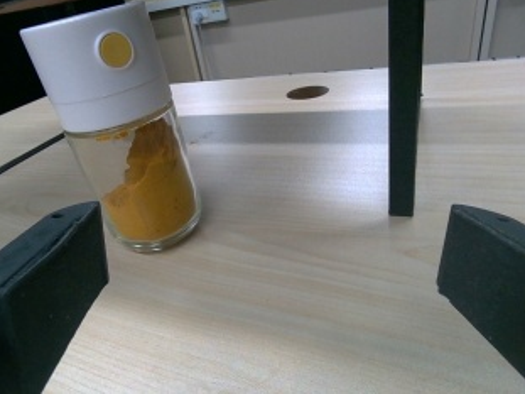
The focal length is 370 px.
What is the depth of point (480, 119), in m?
0.261
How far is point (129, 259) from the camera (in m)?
0.192
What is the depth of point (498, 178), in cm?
19.7
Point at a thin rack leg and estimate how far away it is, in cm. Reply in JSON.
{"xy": [404, 97], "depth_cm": 15.1}
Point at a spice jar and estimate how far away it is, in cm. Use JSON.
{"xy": [122, 129], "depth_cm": 16.1}
